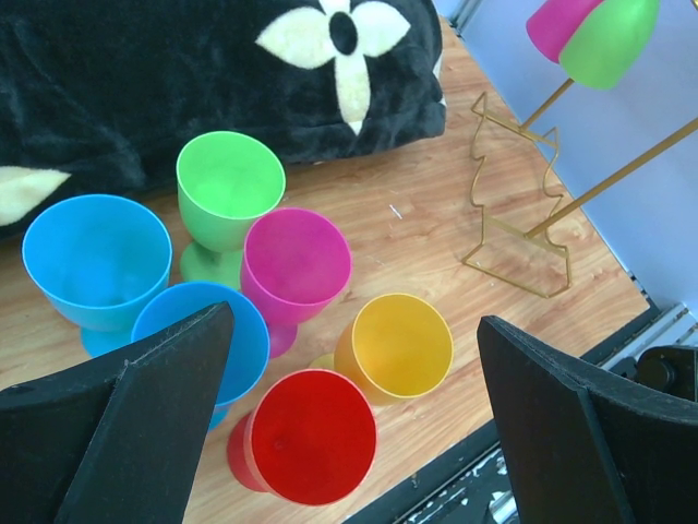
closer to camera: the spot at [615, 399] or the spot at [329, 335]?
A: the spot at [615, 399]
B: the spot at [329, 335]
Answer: A
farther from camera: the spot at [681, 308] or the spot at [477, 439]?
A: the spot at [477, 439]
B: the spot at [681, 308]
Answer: B
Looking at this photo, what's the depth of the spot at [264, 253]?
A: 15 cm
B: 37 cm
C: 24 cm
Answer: B
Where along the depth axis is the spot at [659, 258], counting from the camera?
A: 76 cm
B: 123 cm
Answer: A
